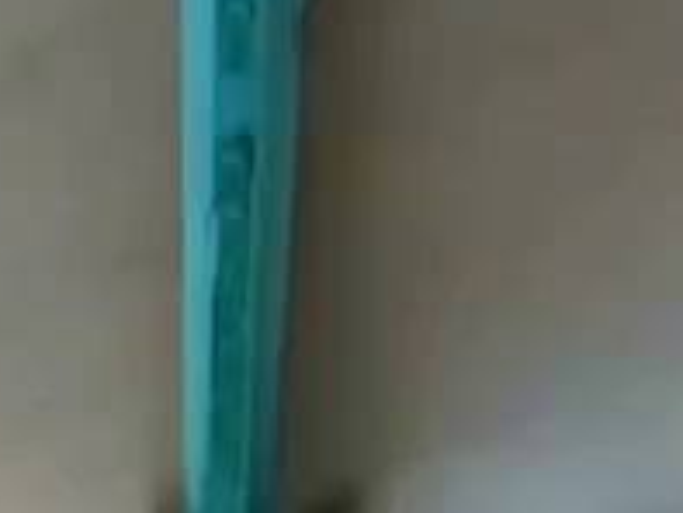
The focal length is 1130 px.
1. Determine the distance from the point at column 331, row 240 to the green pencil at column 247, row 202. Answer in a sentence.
It's about 0.7cm.
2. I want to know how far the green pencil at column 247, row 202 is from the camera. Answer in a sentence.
It's 7.1cm away.
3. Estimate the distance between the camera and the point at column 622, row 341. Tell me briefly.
Depth: 8.0cm.
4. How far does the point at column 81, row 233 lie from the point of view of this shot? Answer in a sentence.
I'd estimate 7.5cm.
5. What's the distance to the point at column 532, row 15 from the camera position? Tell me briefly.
Maybe 6.5cm.
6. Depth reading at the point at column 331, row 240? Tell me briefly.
Depth: 7.5cm.
